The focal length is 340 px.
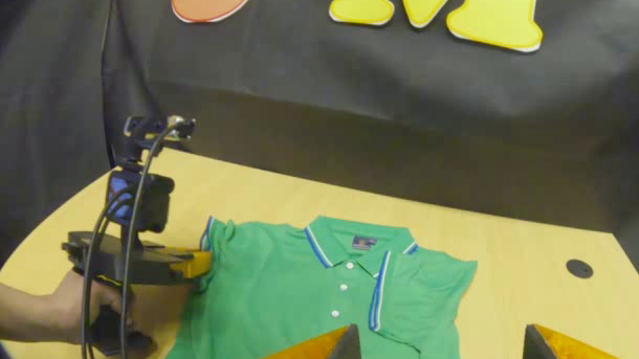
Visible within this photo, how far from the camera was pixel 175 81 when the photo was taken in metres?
0.69

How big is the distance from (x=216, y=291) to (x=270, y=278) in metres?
0.08

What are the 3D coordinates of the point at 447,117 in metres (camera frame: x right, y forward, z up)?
(0.199, 0.497, 0.114)

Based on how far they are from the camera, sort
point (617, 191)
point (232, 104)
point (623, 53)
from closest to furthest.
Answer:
point (623, 53), point (617, 191), point (232, 104)

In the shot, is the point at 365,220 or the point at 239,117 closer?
the point at 365,220

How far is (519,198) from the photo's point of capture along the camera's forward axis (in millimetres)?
534

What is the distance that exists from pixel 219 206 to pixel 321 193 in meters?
0.20

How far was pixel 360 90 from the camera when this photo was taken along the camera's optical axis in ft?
1.77

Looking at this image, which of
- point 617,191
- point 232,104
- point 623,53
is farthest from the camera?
point 232,104

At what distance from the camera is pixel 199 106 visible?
69.4 cm

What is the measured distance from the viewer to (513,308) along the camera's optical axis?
368 millimetres

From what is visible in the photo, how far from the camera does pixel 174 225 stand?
0.54 metres

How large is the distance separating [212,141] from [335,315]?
0.52 meters

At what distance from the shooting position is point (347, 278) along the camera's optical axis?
0.43 metres

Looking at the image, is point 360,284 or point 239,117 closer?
point 360,284

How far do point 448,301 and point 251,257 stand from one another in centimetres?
28.3

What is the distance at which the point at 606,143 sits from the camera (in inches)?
15.73

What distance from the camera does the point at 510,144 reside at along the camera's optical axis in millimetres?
476

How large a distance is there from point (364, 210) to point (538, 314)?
353 millimetres

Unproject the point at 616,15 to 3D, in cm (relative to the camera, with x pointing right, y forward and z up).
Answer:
(40.7, 29.6, 30.2)

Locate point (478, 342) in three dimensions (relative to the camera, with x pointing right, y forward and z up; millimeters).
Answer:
(173, 326, -227)

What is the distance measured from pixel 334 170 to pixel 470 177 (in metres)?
0.26

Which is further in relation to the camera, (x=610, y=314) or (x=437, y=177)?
(x=437, y=177)
